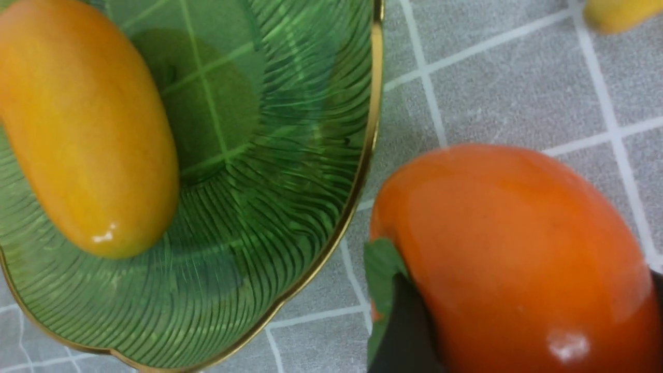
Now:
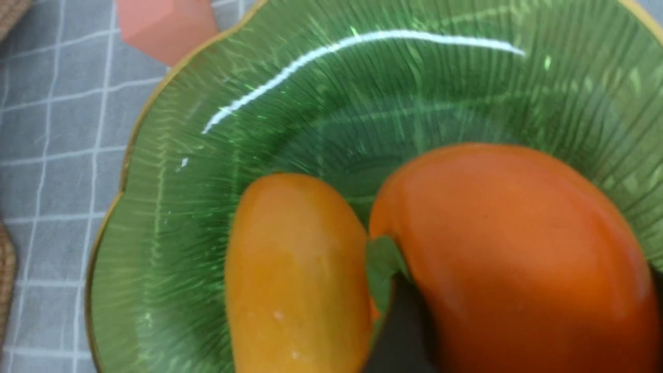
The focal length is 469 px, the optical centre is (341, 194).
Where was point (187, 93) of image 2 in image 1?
out of view
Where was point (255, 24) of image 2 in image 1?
out of view
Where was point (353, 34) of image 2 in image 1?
out of view
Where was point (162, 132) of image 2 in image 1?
out of view
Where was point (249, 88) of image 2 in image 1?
out of view
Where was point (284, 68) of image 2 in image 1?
out of view
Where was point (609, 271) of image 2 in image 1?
moved
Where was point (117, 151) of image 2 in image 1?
out of view
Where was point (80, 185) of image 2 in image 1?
out of view
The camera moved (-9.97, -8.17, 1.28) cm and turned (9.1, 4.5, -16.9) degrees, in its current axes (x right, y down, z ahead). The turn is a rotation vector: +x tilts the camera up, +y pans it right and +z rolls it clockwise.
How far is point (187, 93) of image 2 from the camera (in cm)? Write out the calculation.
Same point in image 1: out of view, so can't triangulate
Depth by eye ~ 22.1 cm
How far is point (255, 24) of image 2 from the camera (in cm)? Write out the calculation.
Same point in image 1: out of view, so can't triangulate
Depth by eye ~ 20.8 cm
